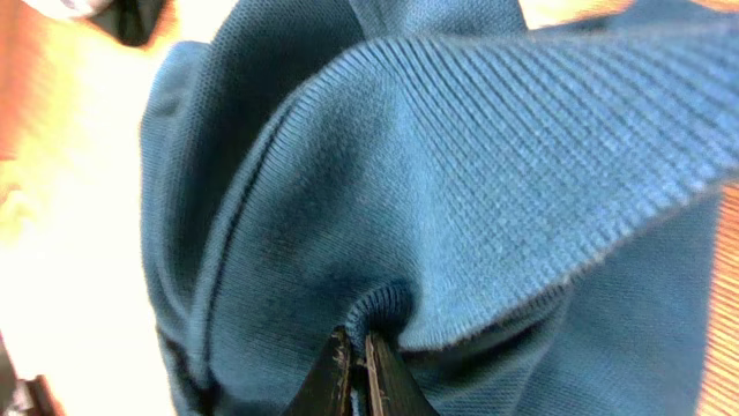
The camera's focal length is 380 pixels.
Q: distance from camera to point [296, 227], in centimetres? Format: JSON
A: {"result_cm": 10.9}
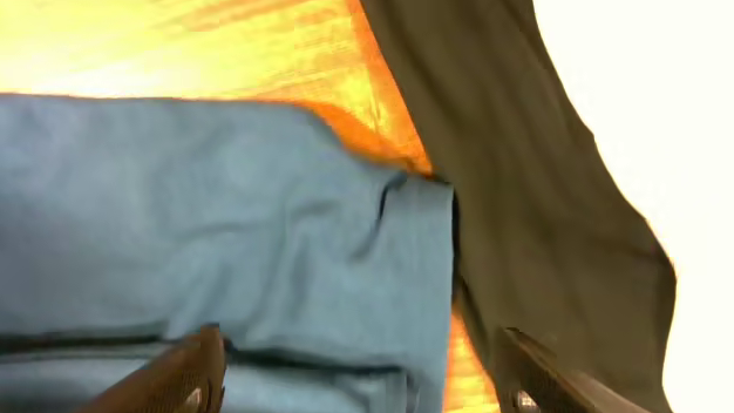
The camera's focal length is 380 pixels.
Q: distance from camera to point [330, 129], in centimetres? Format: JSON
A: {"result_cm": 22.5}
